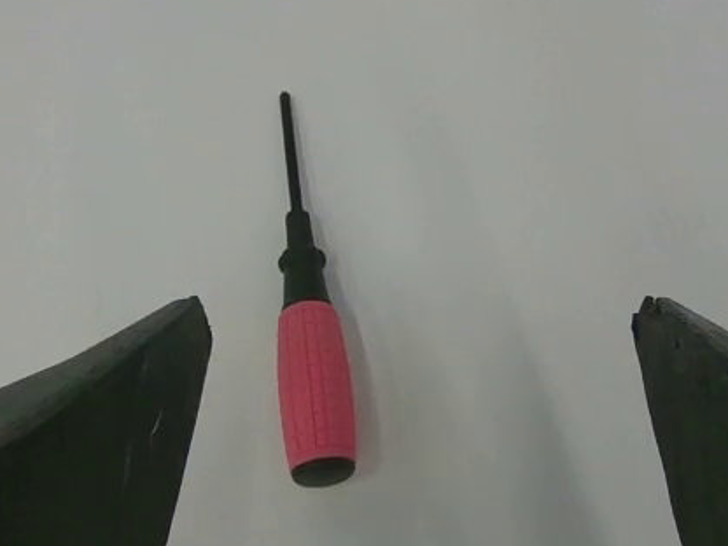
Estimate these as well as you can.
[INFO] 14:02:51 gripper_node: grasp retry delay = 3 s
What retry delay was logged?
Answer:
3 s
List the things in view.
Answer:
Screwdriver, two gripper fingers, pale surface
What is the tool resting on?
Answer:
A plain, pale surface
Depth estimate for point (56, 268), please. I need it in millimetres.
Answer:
277
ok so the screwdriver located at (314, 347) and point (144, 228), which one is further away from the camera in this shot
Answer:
point (144, 228)
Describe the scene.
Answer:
A screwdriver with a red, textured handle and a black shaft lies on a plain, pale surface. Two dark gripper fingers reach in from the lower left and right edges. Nothing is held between them.
